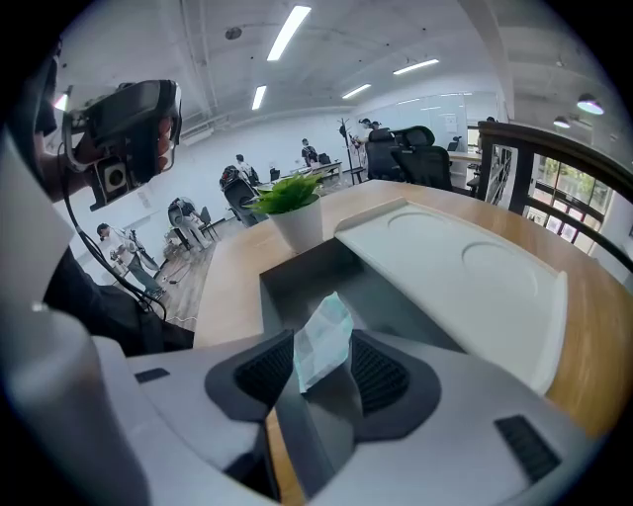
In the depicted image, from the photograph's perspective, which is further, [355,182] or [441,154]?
[355,182]

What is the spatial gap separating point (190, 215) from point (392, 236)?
3897 millimetres

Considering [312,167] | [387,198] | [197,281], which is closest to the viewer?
[387,198]

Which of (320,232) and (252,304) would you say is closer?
(252,304)

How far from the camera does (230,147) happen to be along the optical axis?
3.546 m

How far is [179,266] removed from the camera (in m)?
2.636

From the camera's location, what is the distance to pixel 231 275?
0.327 m

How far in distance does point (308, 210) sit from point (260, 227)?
1.167 feet

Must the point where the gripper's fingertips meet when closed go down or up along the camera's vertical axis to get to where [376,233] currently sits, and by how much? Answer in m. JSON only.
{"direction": "up", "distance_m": 0.081}

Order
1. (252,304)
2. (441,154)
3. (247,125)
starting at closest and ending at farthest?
1. (252,304)
2. (441,154)
3. (247,125)

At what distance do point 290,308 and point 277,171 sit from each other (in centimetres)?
468.9

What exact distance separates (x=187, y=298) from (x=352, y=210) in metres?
2.357

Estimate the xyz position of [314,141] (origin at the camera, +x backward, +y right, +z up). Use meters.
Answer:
(-4.287, -0.144, 3.851)

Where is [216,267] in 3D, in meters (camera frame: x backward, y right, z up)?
(-0.381, -0.295, -0.032)

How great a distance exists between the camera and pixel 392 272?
0.415ft

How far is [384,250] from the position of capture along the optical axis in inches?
5.91

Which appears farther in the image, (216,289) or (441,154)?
(441,154)

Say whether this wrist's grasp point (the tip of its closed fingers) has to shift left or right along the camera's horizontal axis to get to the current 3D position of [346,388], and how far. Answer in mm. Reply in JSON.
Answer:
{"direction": "right", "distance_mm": 33}

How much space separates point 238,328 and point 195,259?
350.8 cm

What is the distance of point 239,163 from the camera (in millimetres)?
3396

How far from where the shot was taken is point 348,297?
0.190 meters

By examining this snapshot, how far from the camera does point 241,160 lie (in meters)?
3.446

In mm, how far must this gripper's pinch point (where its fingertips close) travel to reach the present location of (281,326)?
85

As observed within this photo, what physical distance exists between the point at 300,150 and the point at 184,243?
4423 millimetres

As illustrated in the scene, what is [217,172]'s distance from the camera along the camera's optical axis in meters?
3.696

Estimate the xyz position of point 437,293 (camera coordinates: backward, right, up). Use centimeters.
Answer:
(-9.7, 9.3, -2.9)

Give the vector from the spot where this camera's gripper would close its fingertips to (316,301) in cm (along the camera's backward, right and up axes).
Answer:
(-9.1, 0.5, -0.9)
